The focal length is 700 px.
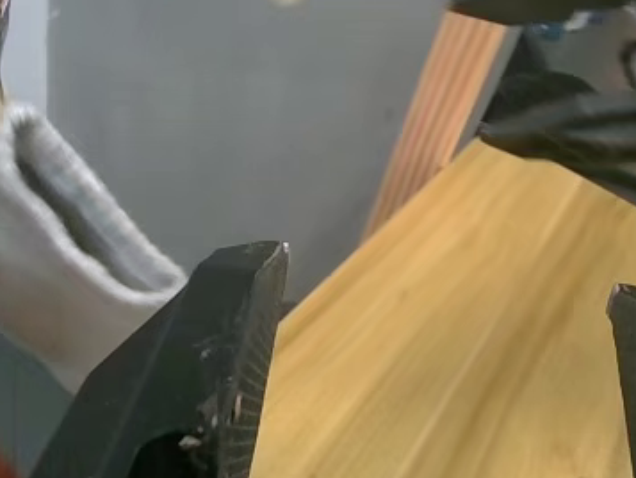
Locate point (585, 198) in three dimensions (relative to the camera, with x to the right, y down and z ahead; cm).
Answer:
(22.3, -3.4, 56.0)

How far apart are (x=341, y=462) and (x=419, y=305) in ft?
0.41

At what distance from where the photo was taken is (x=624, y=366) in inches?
3.81

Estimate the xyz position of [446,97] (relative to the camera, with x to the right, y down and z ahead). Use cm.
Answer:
(10.2, -11.2, 54.3)

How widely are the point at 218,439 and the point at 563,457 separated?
0.34 metres

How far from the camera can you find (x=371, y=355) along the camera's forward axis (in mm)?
405

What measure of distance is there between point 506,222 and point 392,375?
190 millimetres

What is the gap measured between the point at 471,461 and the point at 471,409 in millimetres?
34

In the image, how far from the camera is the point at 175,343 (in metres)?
0.07

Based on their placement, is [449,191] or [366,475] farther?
[449,191]

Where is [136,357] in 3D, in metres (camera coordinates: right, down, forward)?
(-0.018, 0.012, 0.072)

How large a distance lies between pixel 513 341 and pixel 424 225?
120mm

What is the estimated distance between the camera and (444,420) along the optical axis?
1.228 feet

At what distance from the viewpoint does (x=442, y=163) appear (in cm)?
57.7

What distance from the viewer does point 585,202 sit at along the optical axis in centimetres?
55.5

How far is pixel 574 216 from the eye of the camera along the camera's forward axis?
0.54m

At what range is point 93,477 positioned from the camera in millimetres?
60

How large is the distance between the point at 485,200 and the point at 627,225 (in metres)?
0.12

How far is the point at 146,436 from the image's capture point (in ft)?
0.20
